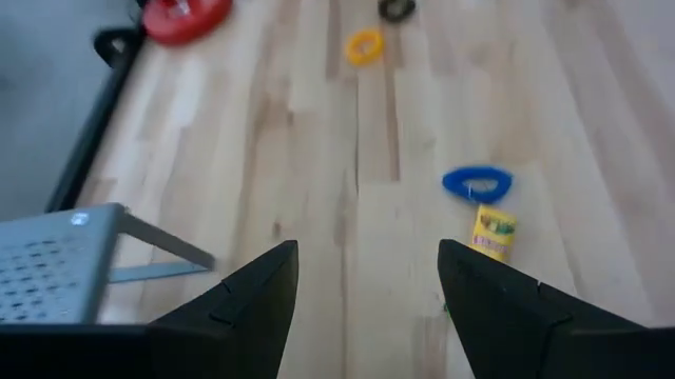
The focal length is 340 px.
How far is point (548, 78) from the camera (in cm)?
35.8
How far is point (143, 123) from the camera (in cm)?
46.8
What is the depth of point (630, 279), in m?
0.258
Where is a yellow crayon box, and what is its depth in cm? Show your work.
Pixel: (496, 222)
Opposite edges: (473, 227), (511, 239)
Span in pixels = √((511 − 473)² + (239 − 227)²) = 40 px
Actual span ≈ 3.1 cm
Distance from the camera = focal length × actual span ÷ span in pixels = 340 × 3.1 ÷ 40 = 26.4 cm
